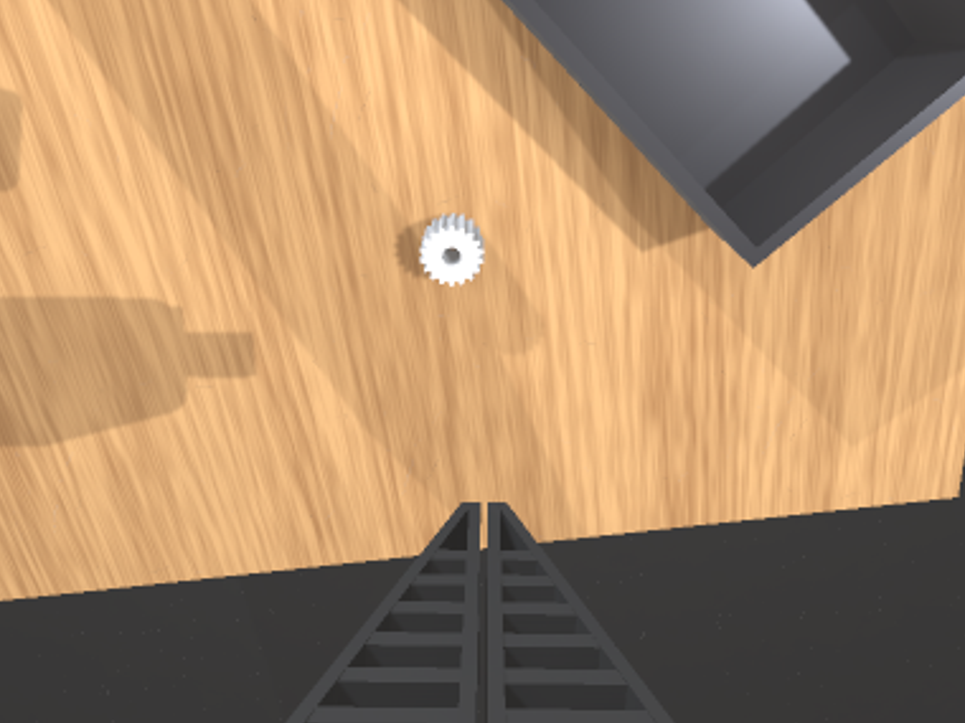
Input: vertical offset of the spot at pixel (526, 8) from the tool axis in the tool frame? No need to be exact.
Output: Up 3 in.
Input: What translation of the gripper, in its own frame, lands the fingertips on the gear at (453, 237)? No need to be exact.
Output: Left 0 in, then up 0 in, then forward 6 in.
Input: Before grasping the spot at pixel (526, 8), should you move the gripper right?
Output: Yes.
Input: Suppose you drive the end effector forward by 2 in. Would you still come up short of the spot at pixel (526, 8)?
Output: Yes.
